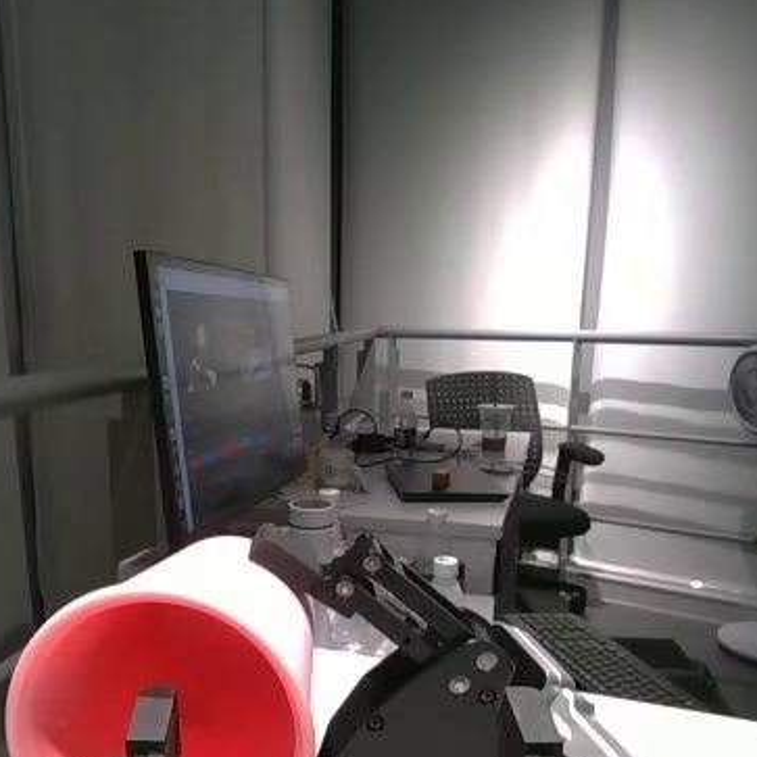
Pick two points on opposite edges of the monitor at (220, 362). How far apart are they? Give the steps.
Actual size ~ 35.8 cm
Edge pixels: (210, 266), (238, 515)
Apparent size = sqrt((238 - 210)**2 + (515 - 266)**2) = 251 px
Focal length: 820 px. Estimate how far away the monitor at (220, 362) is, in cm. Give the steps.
Depth = focal length * actual size / apparent size = 820 * 35.8 / 251 = 117.0 cm
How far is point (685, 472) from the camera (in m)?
2.810
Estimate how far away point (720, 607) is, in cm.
282.7
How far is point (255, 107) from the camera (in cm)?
219.2
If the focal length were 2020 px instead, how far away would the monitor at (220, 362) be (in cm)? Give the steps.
Depth = focal length * actual size / apparent size = 2020 * 35.8 / 251 = 288.1 cm
